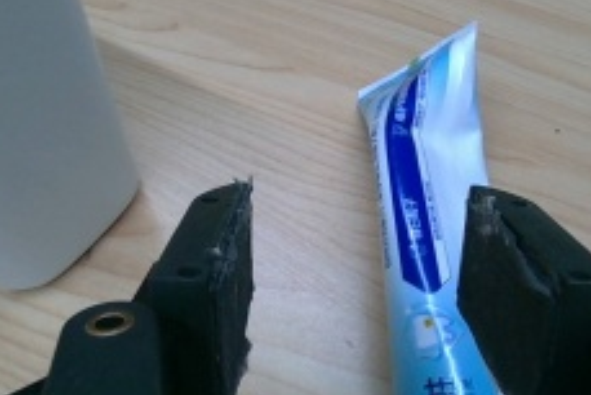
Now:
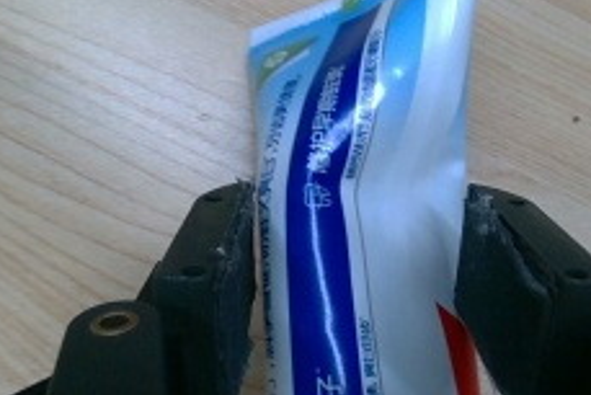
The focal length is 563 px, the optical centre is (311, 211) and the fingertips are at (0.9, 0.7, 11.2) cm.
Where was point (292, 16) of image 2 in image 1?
[380, 80]
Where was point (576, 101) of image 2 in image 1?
[557, 122]
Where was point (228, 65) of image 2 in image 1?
[348, 108]
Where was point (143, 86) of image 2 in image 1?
[303, 118]
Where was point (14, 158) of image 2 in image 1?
[235, 150]
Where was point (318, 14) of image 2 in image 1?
[394, 76]
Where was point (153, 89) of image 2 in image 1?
[308, 119]
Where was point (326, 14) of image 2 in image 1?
[400, 70]
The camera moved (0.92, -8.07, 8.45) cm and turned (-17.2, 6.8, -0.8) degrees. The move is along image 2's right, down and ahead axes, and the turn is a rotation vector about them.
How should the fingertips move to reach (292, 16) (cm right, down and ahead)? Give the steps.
Same point in image 1: (380, 80)
Lens distortion: small
Without the rotation = (380, 80) rotated by (17.2, -6.8, 0.8) degrees = (320, -115)
Disparity in y = -115 - 16 = -131 px
Pixels from centre = -115 - 211 = -326 px
Depth = (focal length × move down - pixels from centre × move ahead) / disparity = (563 × (-8.07) - (-326) × 8.45) / (-131) = (-4543.41 - (-2754.7)) / (-131) = -1788.71 / (-131) = 13.7 cm
Right of the camera = (x - centre x) × depth / focal length = (292 - 311) × 13.7 / 563 = -0.5 cm
Down from the camera = (y - centre y) × depth / focal length = (16 - 211) × 13.7 / 563 = -4.7 cm
From the fingertips = (right, down, depth) - fingertips = (-0.5, -4.7, 13.7) - (0.9, 0.7, 11.2) = (-1.4, -5.4, 2.5) cm
Between the fingers? no
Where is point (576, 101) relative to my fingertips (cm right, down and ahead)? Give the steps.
Same point in image 1: (557, 122)
Lens distortion: small
Without the rotation = (557, 122) rotated by (17.2, -6.8, 0.8) degrees = (502, -54)
Disparity in y = -54 - 101 = -155 px
Pixels from centre = -54 - 211 = -265 px
Depth = (focal length × move down - pixels from centre × move ahead) / disparity = (563 × (-8.07) - (-265) × 8.45) / (-155) = (-4543.41 - (-2239.25)) / (-155) = -2304.16 / (-155) = 14.9 cm
Right of the camera = (x - centre x) × depth / focal length = (576 - 311) × 14.9 / 563 = 7.0 cm
Down from the camera = (y - centre y) × depth / focal length = (101 - 211) × 14.9 / 563 = -2.9 cm
From the fingertips = (right, down, depth) - fingertips = (7.0, -2.9, 14.9) - (0.9, 0.7, 11.2) = (6.1, -3.6, 3.7) cm
Between the fingers? no
